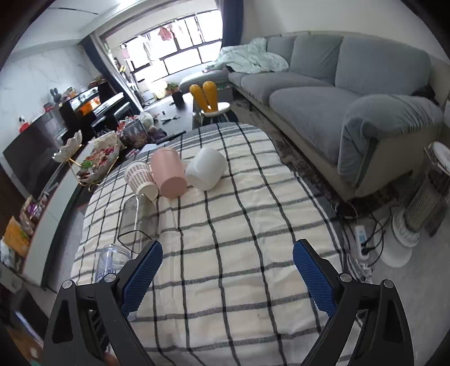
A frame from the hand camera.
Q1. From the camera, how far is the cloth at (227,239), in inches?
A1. 10 inches

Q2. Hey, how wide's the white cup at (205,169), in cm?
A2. 6 centimeters

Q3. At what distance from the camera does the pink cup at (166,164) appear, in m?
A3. 0.34 meters

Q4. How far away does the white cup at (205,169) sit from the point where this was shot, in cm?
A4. 31 centimeters

